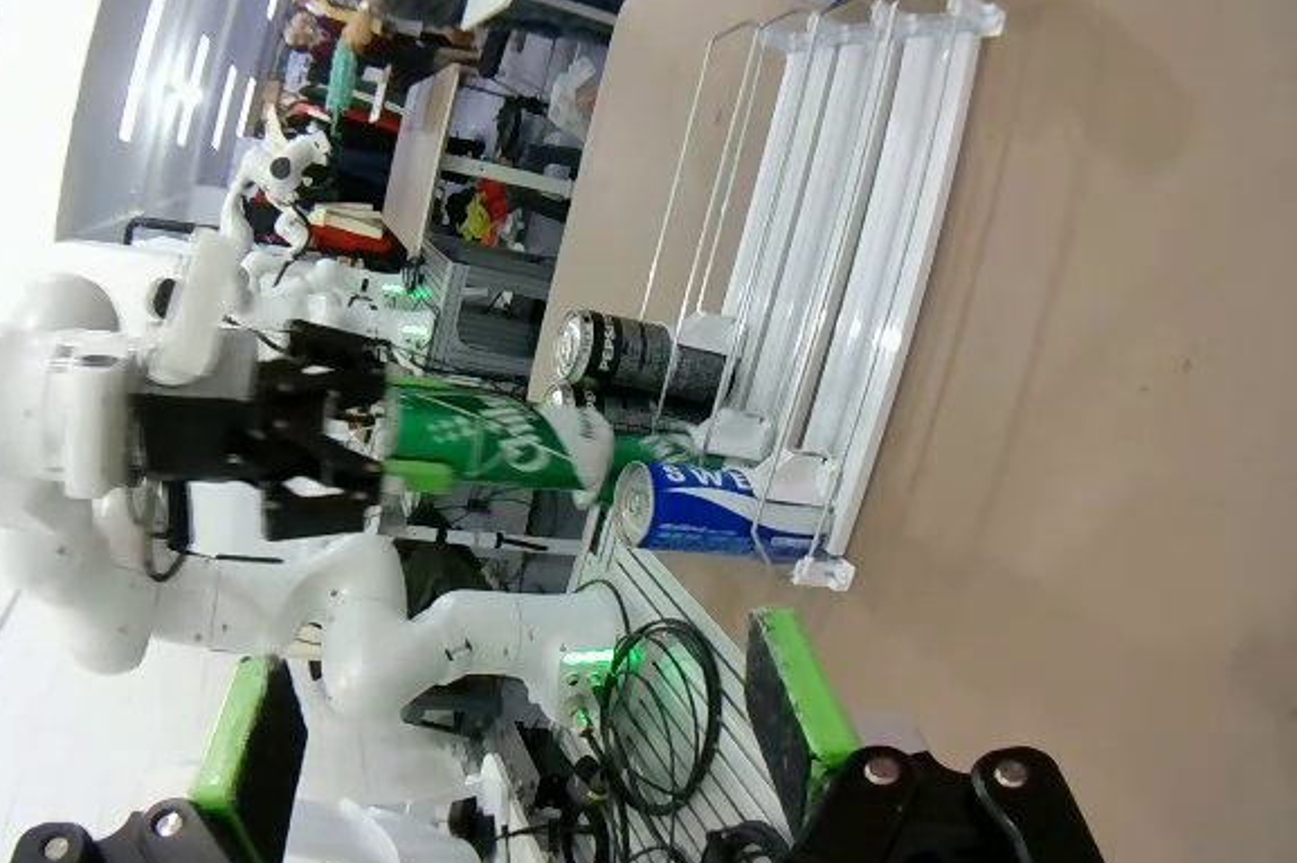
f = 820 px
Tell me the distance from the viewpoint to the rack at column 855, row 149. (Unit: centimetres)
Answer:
52.7 cm.
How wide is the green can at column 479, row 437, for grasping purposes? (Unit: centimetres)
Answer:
About 5.3 cm across.
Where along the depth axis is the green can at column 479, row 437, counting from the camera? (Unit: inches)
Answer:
Approximately 18.1 in.
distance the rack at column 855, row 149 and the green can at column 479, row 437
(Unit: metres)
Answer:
Roughly 0.326 m.
